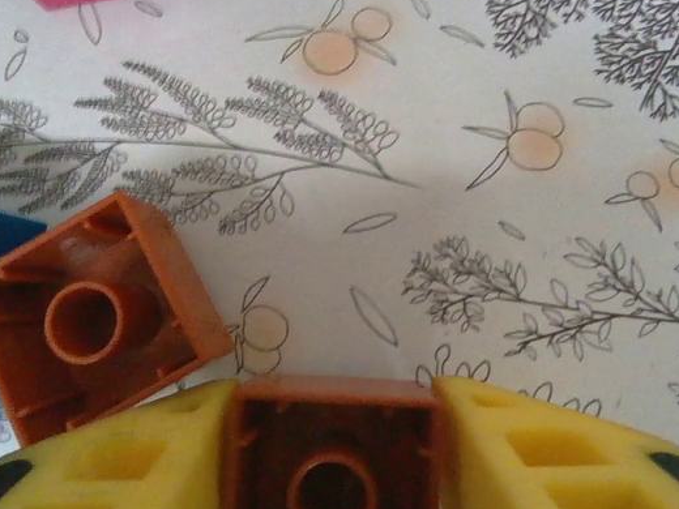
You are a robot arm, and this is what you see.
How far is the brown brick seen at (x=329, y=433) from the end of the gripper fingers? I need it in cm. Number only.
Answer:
0.7
